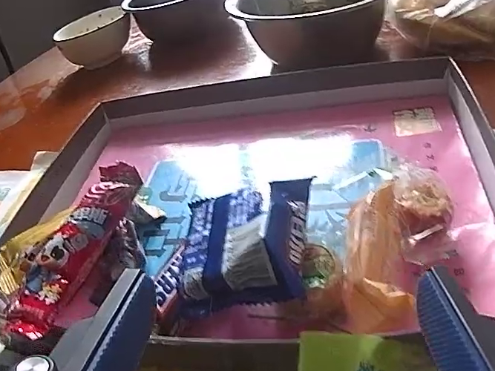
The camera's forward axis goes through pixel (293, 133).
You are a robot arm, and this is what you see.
### Where in 3D space is the blue packet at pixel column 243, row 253, relative to the camera? Use the camera axes x forward, y left, z up and give the answer in centimetres.
(18.6, 2.0, -4.1)

